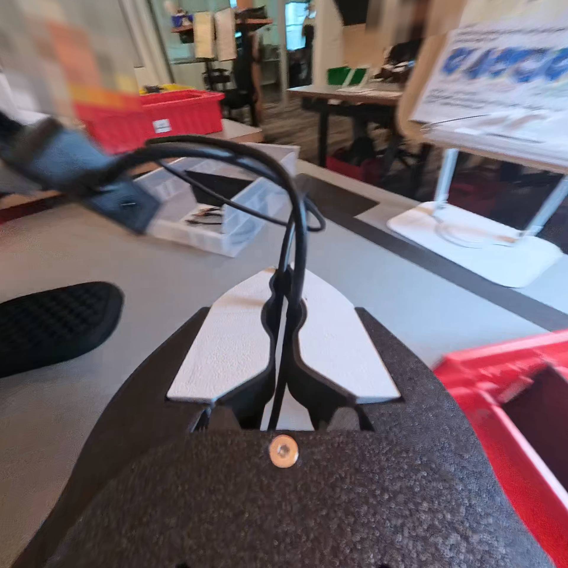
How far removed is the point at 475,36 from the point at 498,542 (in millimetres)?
495

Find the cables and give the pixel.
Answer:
[295,215]

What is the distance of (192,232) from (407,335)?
0.35 metres

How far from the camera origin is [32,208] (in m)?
0.59

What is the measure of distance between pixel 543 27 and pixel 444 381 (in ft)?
1.32

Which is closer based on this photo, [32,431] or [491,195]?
[32,431]

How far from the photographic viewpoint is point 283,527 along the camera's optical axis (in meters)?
0.04

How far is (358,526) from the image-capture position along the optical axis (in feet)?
0.13

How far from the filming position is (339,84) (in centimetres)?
202.4

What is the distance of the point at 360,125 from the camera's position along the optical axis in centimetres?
206.8

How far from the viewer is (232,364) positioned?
0.07 metres

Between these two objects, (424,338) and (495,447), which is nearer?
(495,447)

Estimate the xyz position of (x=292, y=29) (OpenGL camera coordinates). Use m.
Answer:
(0.164, 4.795, -4.488)

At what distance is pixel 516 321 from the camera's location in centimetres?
29.8

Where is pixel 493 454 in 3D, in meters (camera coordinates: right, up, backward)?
(0.178, -0.145, -0.203)

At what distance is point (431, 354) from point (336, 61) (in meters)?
5.75

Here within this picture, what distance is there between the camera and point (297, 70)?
4904 mm

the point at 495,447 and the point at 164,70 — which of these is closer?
the point at 495,447
